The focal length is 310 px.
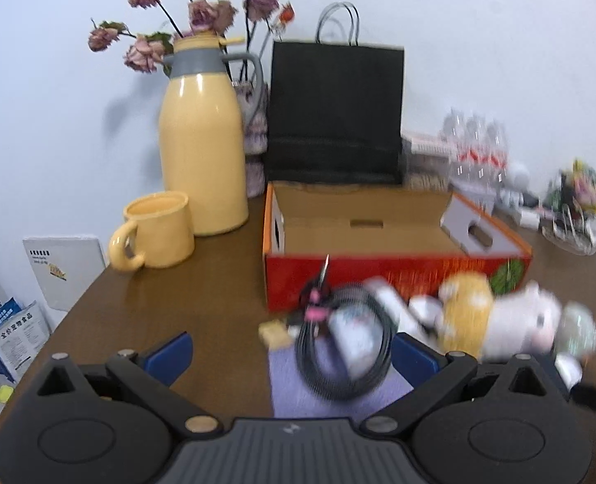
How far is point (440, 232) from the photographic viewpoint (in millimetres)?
506

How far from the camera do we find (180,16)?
0.521 metres

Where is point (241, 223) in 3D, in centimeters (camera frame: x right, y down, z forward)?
(-9.4, -3.2, 50.7)

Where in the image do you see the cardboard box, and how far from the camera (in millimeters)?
[395, 233], 495 millimeters

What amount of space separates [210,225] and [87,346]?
0.868 ft

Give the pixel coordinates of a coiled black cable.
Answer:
(343, 348)

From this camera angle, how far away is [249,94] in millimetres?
524

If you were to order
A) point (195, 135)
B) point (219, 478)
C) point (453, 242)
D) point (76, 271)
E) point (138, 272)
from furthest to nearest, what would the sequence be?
point (76, 271) > point (453, 242) > point (195, 135) > point (138, 272) > point (219, 478)

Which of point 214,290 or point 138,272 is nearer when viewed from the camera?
point 214,290

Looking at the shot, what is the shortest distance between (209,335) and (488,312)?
25.9 cm

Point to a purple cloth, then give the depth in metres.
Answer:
[299,399], 0.213 metres

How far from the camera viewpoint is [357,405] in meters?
0.206

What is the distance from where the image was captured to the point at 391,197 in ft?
1.654

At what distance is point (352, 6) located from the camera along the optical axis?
523 millimetres

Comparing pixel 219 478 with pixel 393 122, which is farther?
pixel 393 122

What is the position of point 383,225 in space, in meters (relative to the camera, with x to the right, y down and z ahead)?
(0.148, -0.030, 0.518)

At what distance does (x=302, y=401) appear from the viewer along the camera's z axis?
0.692 feet

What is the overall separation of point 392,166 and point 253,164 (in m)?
0.276

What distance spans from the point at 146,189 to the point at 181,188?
38.2 cm

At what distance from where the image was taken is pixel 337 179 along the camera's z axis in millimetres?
599
